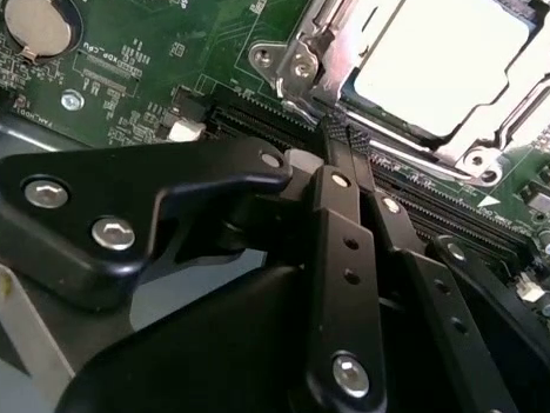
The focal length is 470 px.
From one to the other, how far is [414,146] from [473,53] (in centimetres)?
3.7

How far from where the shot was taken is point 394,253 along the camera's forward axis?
10.2cm

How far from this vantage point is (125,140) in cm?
17.4

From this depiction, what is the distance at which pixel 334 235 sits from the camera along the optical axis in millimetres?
92

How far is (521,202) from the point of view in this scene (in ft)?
0.579

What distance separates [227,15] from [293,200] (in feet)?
0.224

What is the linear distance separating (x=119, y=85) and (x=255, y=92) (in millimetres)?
47

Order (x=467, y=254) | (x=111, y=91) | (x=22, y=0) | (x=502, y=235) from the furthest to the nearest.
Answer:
(x=502, y=235), (x=111, y=91), (x=22, y=0), (x=467, y=254)

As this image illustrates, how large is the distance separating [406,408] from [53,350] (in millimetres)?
52

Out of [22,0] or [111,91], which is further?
[111,91]

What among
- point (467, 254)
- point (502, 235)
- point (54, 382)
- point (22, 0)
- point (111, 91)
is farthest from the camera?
point (502, 235)

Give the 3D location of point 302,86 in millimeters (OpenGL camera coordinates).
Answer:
(9, 39, -150)

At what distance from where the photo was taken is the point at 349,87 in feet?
0.485

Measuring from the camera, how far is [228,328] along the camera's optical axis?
72 millimetres

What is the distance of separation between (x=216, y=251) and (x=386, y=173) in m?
0.085

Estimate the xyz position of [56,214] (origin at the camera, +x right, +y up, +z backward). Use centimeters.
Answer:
(-3.3, -0.1, -7.2)

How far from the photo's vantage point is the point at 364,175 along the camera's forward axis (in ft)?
0.435

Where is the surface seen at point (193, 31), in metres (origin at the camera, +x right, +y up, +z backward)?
(-0.026, 0.056, -0.146)

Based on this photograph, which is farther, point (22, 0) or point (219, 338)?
point (22, 0)

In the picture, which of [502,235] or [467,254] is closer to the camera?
[467,254]

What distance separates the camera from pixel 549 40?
5.18 inches

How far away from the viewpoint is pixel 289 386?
6.5cm
